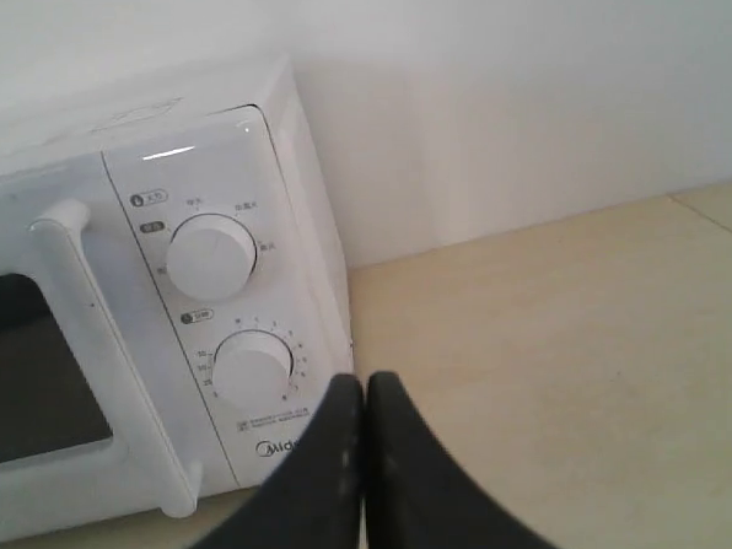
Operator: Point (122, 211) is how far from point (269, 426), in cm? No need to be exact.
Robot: The distance is about 16 centimetres.
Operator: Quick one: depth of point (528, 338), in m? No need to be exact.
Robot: That's 0.51 metres.
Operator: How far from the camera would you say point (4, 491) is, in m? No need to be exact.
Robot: The depth is 0.39 metres.
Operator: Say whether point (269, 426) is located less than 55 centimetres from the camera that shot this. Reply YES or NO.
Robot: YES
